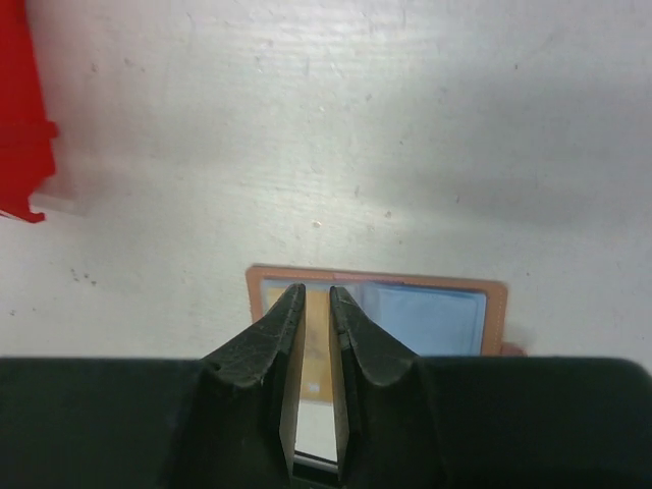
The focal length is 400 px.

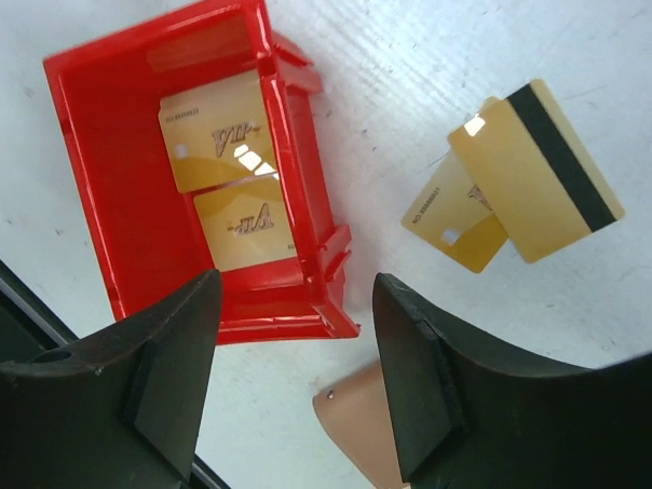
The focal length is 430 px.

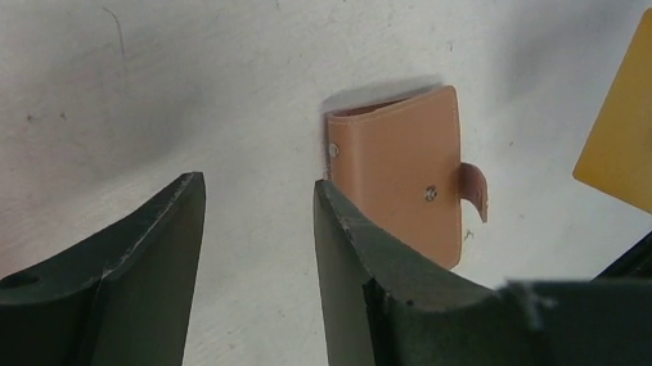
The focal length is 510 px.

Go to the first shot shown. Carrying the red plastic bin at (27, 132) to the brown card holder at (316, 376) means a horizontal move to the right in the frame.
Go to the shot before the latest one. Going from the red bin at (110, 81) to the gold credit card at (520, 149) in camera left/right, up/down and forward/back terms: 218 millimeters to the right, 35 millimeters down and 4 millimeters forward.
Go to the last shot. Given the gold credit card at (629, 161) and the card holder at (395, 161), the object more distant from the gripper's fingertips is the gold credit card.
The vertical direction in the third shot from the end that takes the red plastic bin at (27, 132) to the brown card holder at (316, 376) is down.
